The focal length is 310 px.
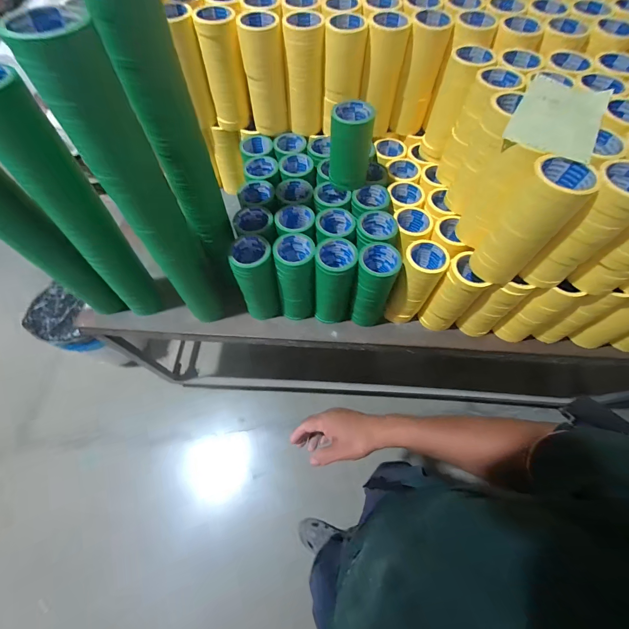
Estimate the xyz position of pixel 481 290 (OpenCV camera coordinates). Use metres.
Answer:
(0.361, -0.051, 0.662)

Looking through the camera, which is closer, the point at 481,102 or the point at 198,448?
the point at 481,102

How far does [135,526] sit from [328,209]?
154.8cm

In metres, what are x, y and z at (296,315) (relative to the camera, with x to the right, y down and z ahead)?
(-0.051, 0.003, 0.872)

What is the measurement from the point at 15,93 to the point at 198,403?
4.354 ft

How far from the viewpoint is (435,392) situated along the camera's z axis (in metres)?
1.444

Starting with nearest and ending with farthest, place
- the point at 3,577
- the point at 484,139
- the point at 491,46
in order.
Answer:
the point at 484,139, the point at 491,46, the point at 3,577

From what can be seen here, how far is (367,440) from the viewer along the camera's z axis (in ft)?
1.416

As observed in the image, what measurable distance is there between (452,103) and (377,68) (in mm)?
206

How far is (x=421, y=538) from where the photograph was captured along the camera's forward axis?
30.7 centimetres

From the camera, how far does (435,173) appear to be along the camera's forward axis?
82.1 centimetres

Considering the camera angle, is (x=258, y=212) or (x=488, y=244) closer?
(x=488, y=244)

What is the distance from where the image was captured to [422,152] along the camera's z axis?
84.9cm

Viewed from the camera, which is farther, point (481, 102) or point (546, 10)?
point (546, 10)

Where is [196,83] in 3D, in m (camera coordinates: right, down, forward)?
(-0.310, -0.606, 0.801)

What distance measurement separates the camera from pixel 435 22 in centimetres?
70.1

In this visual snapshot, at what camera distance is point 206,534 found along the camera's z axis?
1.264m

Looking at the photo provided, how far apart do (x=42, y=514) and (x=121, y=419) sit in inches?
17.35

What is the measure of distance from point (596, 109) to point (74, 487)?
2.090 metres

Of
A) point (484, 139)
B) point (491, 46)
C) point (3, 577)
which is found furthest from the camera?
point (3, 577)

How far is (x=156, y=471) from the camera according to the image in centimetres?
141.6

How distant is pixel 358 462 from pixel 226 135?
1257 millimetres

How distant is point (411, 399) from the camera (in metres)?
1.454
